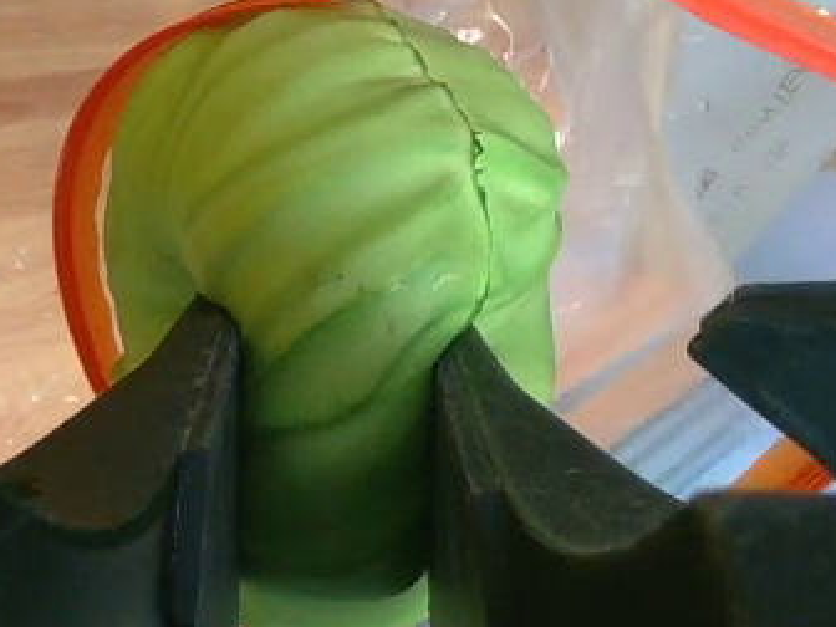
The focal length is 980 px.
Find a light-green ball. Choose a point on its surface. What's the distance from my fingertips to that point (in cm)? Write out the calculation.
Where the fingertips would meet: pixel (341, 321), depth ≈ 14.9 cm
Light-green ball: pixel (344, 217), depth ≈ 11.5 cm
Forward = object depth - fingertip depth = 11.5 - 14.9 = -3.4 cm
Right of the fingertips ≈ 0.1 cm
Down from the fingertips ≈ -1.6 cm
Straight-line distance = sqrt(forward^2 + right^2 + down^2) = sqrt((-3.4)^2 + 0.1^2 + (-1.6)^2) = 3.8 cm
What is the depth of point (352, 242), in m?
0.114
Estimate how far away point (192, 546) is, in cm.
7.5
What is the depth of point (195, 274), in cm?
12.2
